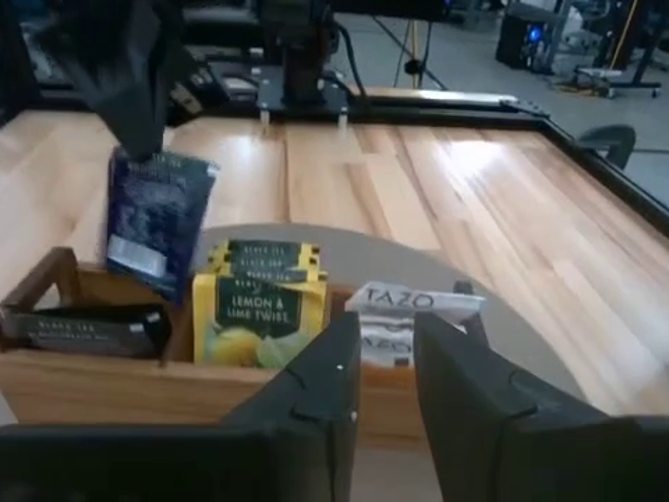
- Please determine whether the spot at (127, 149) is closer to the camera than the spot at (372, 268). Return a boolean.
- True
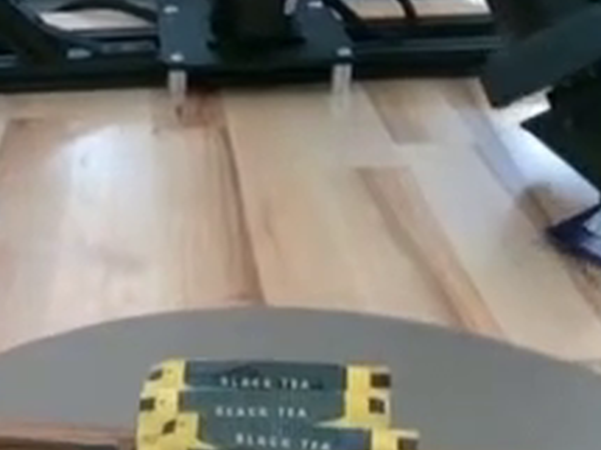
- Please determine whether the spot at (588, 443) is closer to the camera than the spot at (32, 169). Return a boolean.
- True
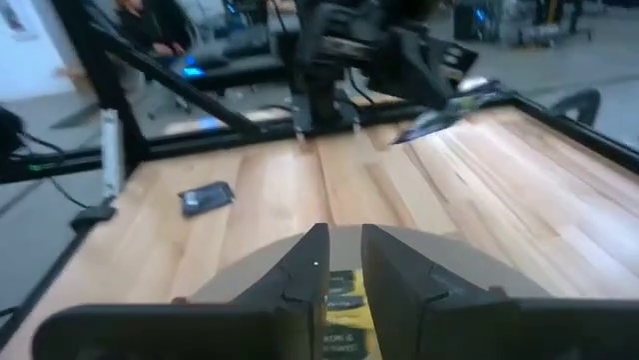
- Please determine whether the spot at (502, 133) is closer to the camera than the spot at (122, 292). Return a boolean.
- False
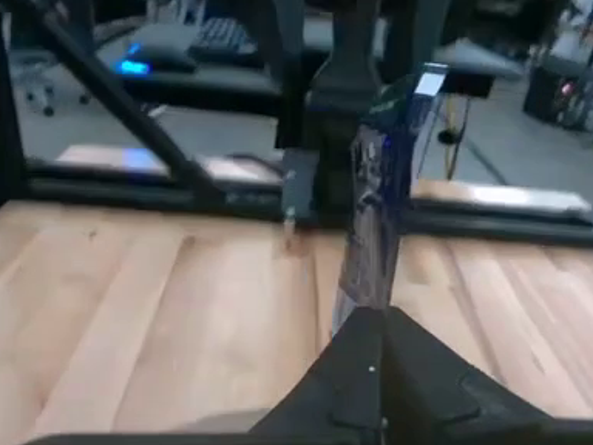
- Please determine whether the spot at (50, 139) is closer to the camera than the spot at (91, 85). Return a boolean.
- False
